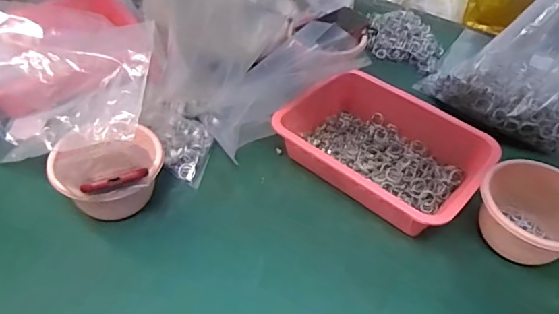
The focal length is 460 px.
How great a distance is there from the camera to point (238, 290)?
0.608 metres

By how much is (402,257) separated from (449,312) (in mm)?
90

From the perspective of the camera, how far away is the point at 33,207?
685mm

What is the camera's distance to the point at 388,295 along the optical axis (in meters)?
0.605

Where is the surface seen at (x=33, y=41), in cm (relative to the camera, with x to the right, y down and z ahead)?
(-46.4, -21.8, 85.2)

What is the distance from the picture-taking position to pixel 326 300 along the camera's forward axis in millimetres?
606

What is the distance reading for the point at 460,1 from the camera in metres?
1.776

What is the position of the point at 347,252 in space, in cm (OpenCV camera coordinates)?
(9.6, 13.5, 64.5)

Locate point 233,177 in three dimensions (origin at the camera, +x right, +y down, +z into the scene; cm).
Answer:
(-7.4, 3.3, 73.1)

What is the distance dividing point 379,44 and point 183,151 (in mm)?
520

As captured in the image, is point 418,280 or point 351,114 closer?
point 418,280

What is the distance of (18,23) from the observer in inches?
30.29

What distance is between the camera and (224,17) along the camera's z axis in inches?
36.40

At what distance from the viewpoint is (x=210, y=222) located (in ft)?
2.219

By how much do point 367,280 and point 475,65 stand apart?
18.50 inches

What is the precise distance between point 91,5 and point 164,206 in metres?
0.484

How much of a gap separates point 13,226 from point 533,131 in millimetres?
863

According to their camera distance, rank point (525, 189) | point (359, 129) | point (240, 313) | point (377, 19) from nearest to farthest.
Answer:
1. point (240, 313)
2. point (525, 189)
3. point (359, 129)
4. point (377, 19)

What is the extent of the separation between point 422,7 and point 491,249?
1.452 meters

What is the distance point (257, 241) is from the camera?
650mm

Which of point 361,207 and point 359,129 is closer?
point 361,207

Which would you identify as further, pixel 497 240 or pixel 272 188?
pixel 272 188

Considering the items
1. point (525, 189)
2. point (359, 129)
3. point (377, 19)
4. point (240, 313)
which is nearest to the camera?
point (240, 313)
